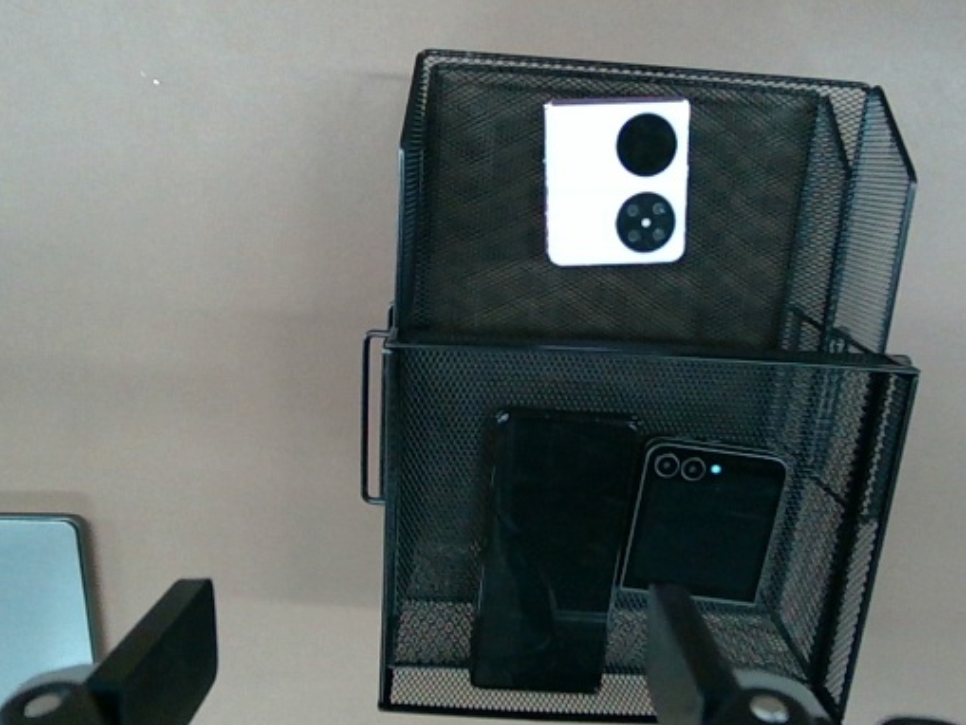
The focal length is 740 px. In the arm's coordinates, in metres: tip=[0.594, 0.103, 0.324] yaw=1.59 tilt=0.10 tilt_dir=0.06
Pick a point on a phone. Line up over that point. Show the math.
Phone: at (564, 469)
Where the gripper would land: (458, 374)
Offset right in the image ≈ 0.051 m
Offset up in the image ≈ -0.049 m
Image right, in the arm's axes = (cos(yaw), sin(yaw)) = (cos(1.59), sin(1.59)) = (-0.019, 1.000)
Image up, in the arm's axes = (-sin(yaw), cos(yaw)) = (-1.000, -0.019)
Move = offset right × image right + offset up × image up = 0.051 × (-0.019, 1.000) + (-0.049) × (-1.000, -0.019) = (0.048, 0.052) m
Target = tip + move = (0.594, 0.103) + (0.048, 0.052) = (0.642, 0.155) m
Distance to move = √(0.048² + 0.052²) = 0.071 m
Lined up already (within 0.02 m)? 0.071 ≥ 0.02, so no
